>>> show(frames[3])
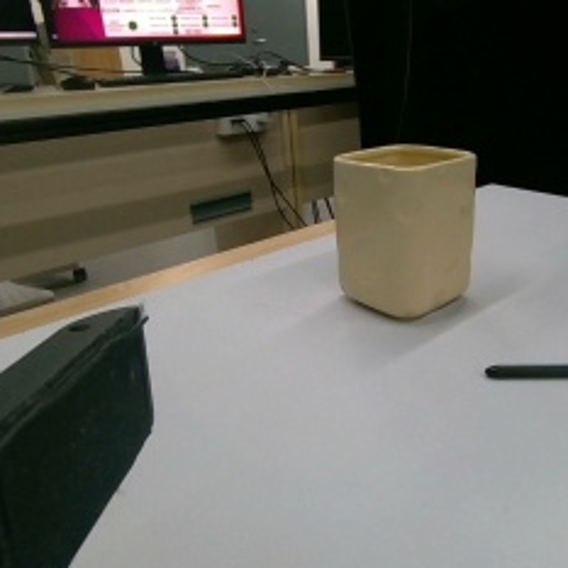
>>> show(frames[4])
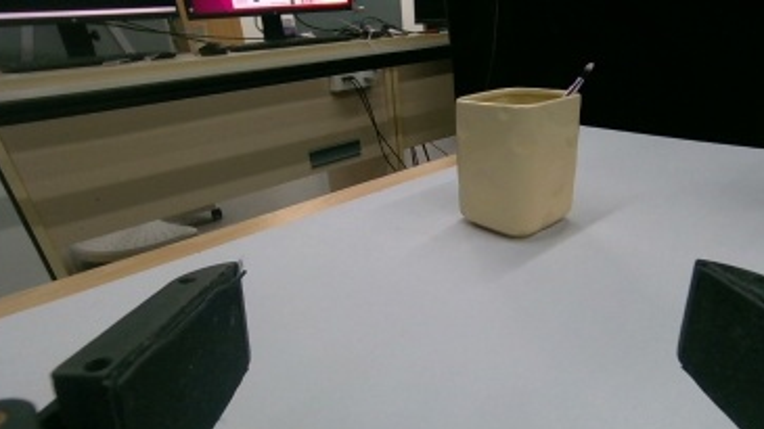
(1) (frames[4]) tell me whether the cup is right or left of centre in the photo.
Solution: Right.
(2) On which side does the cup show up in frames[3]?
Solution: Right.
